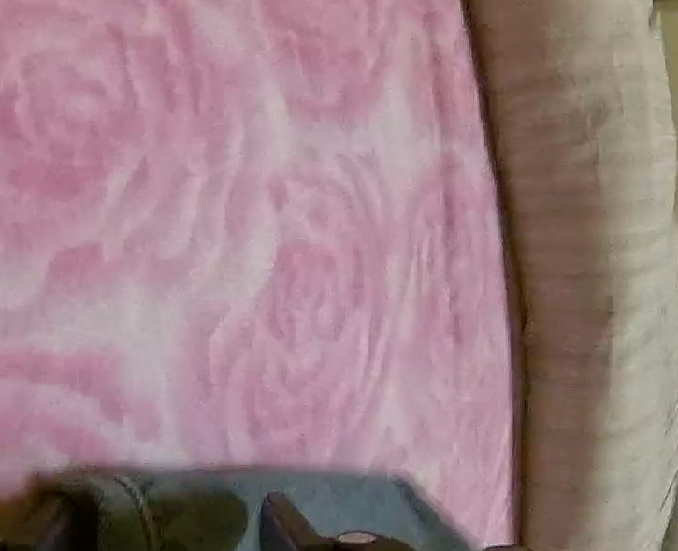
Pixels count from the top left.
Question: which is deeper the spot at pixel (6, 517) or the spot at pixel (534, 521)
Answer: The spot at pixel (534, 521), it's more distant.

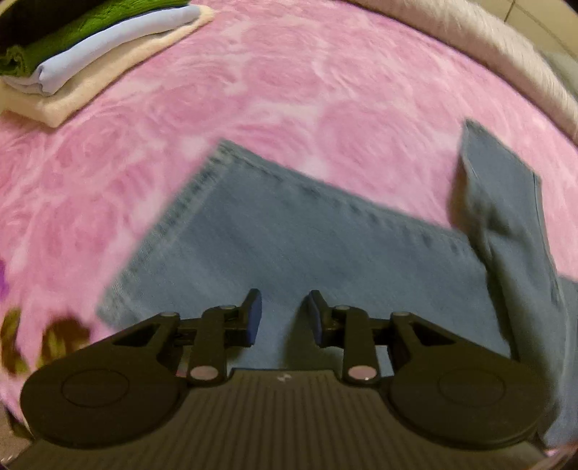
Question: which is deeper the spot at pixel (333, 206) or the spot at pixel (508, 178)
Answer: The spot at pixel (508, 178), it's more distant.

